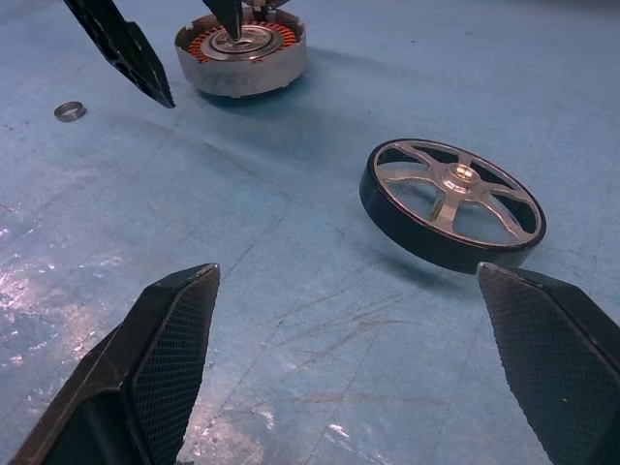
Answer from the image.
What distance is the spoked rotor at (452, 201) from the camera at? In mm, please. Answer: ~168 millimetres
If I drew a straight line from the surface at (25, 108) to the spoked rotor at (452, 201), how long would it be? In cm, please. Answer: ~31.5 centimetres
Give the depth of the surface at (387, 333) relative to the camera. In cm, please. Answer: ~16.4 centimetres
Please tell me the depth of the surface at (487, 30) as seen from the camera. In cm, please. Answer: ~35.2 centimetres
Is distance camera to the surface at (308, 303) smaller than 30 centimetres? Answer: yes
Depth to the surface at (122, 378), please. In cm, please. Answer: ~5.9 centimetres
